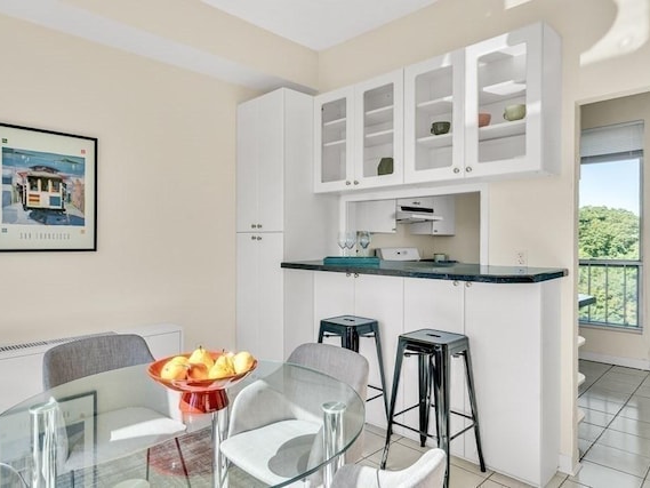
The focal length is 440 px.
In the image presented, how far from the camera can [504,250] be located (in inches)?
111

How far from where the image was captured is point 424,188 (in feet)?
10.4

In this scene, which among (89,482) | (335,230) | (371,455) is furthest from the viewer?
(335,230)

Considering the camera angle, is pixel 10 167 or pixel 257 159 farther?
pixel 257 159

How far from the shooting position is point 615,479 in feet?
7.88

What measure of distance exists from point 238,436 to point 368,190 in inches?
88.1

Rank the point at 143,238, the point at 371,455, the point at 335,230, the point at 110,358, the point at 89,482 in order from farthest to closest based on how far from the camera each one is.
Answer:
1. the point at 335,230
2. the point at 143,238
3. the point at 371,455
4. the point at 110,358
5. the point at 89,482

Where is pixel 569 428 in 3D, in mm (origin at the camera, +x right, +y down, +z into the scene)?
(1381, 1039, 2524)

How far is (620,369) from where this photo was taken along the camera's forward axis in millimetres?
4417

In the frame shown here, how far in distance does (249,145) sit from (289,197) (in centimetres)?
59

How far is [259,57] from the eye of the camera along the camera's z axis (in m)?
3.38

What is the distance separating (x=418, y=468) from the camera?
40.6 inches

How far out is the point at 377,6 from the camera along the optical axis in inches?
125

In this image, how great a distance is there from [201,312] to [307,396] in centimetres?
194

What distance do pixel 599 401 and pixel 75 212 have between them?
411 cm

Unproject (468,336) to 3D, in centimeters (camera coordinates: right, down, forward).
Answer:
(82, 53, 255)

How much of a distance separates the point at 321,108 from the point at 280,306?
1.60 meters

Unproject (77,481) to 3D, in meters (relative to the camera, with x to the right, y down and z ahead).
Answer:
(-0.70, 0.67, 1.24)

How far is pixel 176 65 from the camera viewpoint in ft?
10.7

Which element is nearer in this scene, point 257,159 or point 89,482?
point 89,482

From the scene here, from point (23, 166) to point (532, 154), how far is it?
2900 millimetres

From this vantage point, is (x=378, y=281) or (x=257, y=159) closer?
(x=378, y=281)

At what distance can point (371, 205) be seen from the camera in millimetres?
3828
